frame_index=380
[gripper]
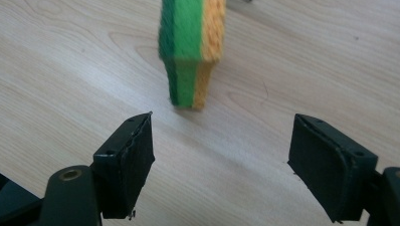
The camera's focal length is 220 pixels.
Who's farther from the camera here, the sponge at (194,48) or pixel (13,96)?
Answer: pixel (13,96)
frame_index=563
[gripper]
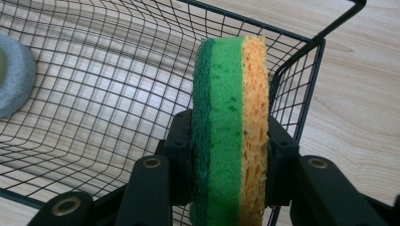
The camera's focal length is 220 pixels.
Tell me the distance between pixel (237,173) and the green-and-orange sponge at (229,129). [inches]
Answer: 0.6
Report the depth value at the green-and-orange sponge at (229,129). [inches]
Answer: 2.9
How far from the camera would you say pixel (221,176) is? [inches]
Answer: 2.9
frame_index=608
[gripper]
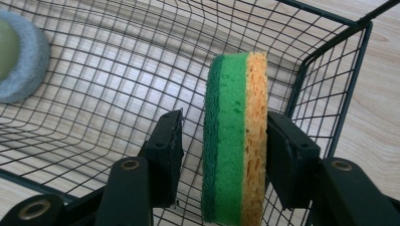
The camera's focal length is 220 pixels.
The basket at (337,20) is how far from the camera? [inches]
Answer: 4.7
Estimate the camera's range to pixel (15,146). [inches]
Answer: 7.7
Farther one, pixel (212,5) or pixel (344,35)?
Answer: pixel (212,5)
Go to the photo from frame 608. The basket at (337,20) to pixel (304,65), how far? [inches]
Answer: 2.8
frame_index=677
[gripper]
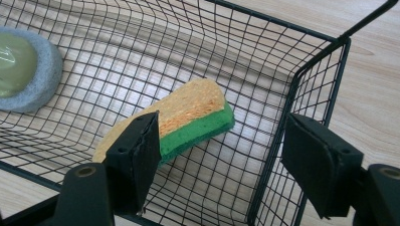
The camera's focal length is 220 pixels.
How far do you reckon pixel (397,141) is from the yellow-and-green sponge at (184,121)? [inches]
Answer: 7.8
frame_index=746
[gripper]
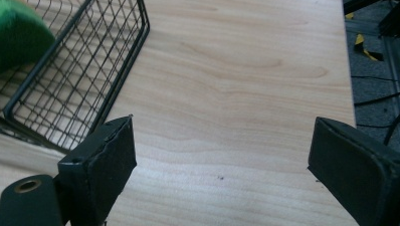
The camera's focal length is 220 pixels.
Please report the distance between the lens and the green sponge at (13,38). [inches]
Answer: 6.2
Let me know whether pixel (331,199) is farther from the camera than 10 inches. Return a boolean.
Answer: false
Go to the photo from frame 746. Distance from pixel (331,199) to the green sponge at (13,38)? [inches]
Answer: 9.9
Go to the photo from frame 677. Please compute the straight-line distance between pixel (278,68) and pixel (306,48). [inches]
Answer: 1.4
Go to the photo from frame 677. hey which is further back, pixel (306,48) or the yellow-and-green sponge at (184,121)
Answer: pixel (306,48)
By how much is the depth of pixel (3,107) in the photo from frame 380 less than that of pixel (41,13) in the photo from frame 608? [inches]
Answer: 1.5
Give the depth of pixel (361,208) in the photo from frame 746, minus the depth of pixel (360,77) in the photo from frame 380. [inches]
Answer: -4.6
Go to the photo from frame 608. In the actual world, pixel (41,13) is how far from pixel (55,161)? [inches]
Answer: 5.6
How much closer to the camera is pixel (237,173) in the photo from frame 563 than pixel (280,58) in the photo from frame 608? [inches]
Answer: 4.8
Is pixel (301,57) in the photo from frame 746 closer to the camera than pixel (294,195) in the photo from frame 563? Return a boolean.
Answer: false
